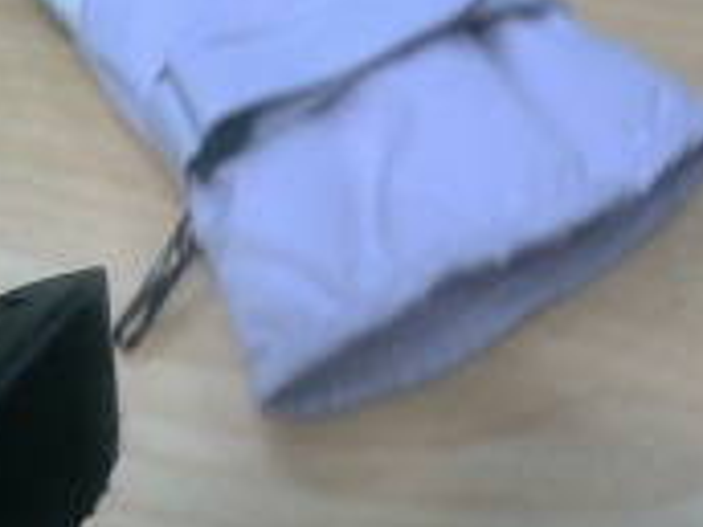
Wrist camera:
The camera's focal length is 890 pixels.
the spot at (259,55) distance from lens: 188 mm
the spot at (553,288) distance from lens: 190 mm
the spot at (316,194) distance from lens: 172 mm
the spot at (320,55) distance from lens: 185 mm
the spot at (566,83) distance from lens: 183 mm
